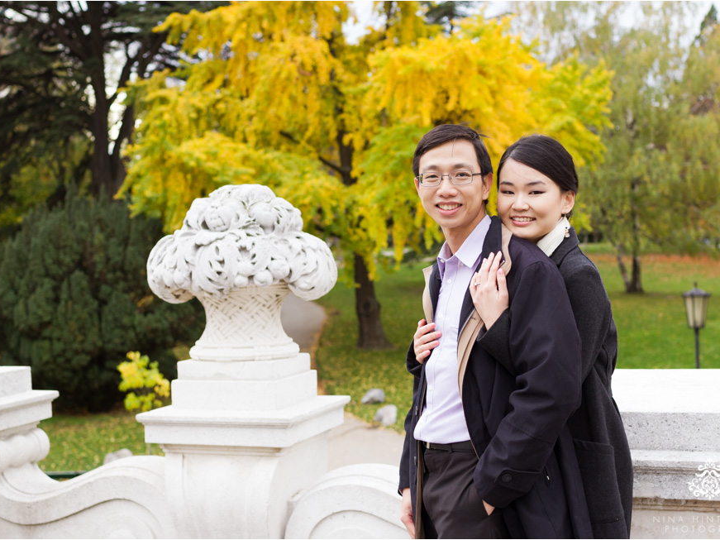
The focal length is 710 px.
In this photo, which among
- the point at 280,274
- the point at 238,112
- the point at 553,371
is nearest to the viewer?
the point at 553,371

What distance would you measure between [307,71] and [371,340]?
5.47 m

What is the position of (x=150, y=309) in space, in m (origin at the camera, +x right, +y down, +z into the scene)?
(-3.27, 0.62, 11.13)

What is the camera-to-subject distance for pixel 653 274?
24.0 m

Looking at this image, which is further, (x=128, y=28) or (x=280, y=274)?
(x=128, y=28)

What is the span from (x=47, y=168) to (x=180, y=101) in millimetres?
10916

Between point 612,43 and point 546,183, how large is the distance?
18926 mm

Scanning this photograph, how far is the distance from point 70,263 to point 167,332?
171 centimetres

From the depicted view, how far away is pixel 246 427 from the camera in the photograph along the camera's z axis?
2.76 m

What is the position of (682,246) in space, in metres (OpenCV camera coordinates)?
(8.35, -0.60, 18.29)

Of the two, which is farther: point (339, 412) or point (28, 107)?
point (28, 107)

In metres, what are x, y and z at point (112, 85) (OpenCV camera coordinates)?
(-7.14, -5.31, 20.58)

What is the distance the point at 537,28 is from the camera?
62.7 ft

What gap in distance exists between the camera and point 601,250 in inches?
1058

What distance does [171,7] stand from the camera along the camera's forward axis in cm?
1498

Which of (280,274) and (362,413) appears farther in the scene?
(362,413)

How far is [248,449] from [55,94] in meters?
19.0

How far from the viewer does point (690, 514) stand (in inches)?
87.3

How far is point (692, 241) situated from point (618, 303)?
99.4 inches

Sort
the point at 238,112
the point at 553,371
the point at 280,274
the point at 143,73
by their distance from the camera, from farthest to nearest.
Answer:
1. the point at 143,73
2. the point at 238,112
3. the point at 280,274
4. the point at 553,371

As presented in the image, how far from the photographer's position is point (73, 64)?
18.1 metres

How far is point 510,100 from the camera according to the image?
10.3 m

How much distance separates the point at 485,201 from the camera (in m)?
2.06
